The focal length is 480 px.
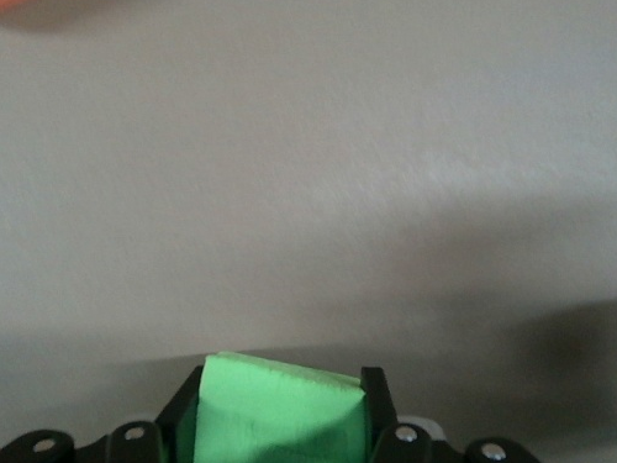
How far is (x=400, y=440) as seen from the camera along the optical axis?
11.4 cm

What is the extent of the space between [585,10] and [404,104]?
113mm

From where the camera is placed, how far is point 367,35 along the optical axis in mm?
220

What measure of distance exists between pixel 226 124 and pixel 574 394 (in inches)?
7.93

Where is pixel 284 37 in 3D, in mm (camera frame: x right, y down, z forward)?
(-11, -87, 214)

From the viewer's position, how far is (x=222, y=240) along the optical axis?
0.202 metres

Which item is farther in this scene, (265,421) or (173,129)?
(173,129)

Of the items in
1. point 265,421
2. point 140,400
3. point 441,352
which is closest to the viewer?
point 265,421

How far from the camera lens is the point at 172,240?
0.199m

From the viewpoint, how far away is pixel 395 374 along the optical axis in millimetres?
208

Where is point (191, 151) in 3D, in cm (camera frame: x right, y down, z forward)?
(-4.9, -3.4, 20.3)

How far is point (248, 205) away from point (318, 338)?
6.4 centimetres

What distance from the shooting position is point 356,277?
20.9cm

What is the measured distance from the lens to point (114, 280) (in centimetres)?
19.4

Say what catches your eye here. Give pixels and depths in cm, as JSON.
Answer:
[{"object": "green foam cube", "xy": [270, 437], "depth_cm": 13.8}]

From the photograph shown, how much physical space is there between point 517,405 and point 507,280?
0.056 meters

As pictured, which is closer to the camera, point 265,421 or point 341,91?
point 265,421

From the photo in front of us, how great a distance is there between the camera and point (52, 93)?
0.197 meters
